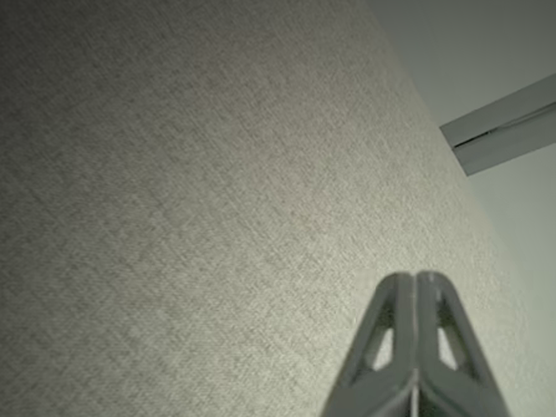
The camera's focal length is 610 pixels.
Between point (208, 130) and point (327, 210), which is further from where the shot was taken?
Point (327, 210) sits farther back.

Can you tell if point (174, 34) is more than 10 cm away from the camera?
yes

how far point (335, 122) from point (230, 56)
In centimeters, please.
It's about 6.5 cm.

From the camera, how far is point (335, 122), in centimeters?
28.8 cm, roughly.

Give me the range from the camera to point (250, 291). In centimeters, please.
I'd estimate 20.6 cm.

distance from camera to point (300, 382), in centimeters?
The camera is 20.8 cm from point (300, 382).

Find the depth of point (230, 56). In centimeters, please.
24.5 cm from the camera.

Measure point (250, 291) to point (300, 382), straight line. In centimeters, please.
They're about 3.6 cm apart.

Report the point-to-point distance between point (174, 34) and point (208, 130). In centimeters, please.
approx 3.6 cm

